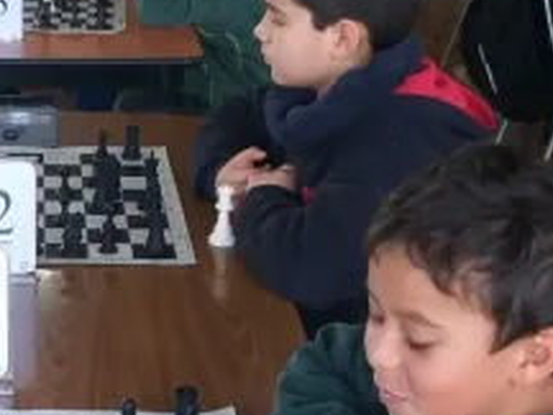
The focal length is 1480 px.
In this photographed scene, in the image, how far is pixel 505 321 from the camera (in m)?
1.26

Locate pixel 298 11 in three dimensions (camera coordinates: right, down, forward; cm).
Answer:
(3, -28, 212)

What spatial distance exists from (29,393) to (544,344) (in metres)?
0.58

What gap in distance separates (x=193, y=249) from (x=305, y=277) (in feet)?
0.64

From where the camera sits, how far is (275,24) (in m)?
2.14

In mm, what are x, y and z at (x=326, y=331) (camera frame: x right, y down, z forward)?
(51, 132, 1592)

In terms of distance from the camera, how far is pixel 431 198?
126cm

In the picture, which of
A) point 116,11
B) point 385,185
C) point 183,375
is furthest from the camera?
point 116,11

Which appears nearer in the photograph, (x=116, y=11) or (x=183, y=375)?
(x=183, y=375)

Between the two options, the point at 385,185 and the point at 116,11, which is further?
the point at 116,11

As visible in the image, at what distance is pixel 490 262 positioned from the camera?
1244 mm

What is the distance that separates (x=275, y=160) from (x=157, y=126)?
35 centimetres

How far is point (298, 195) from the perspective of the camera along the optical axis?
214 cm

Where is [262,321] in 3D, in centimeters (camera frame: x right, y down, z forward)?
(-2, 14, 180)

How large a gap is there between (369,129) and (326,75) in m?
0.16

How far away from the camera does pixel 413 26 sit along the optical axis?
2171 mm

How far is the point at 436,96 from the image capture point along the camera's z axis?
204 cm

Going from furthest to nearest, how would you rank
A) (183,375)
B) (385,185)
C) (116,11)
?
(116,11), (385,185), (183,375)

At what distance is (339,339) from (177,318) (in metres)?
0.30

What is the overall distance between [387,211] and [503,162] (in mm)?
104

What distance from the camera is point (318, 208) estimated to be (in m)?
1.95

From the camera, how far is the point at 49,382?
160 cm
